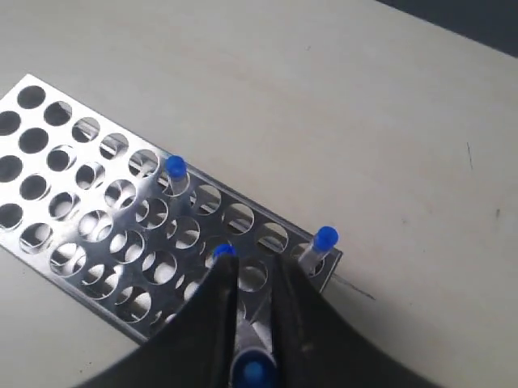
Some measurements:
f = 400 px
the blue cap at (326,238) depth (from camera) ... 8.6 inches
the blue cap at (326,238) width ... 0.5 inches
